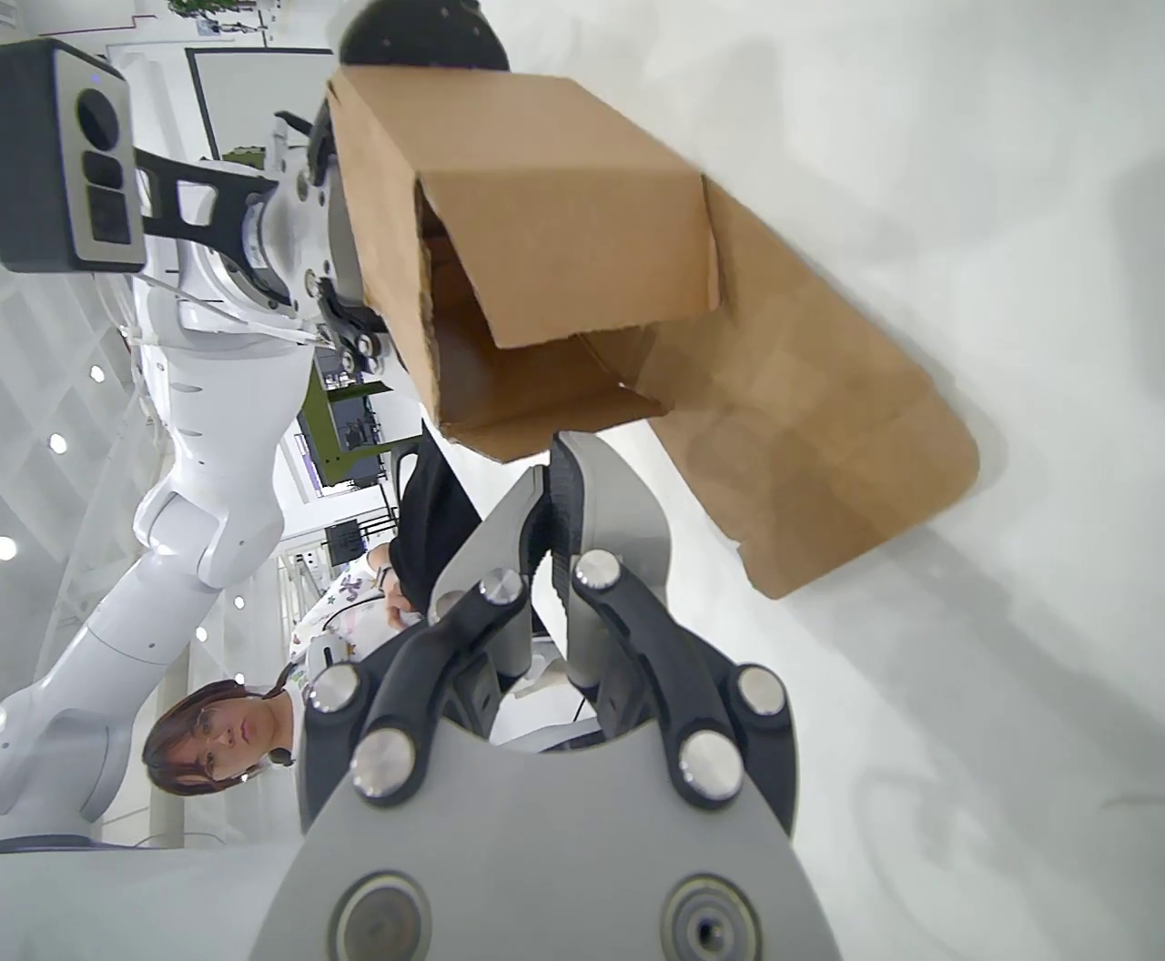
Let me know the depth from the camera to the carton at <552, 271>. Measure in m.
Looks like 0.101 m.
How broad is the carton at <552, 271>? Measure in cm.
About 9.4 cm across.
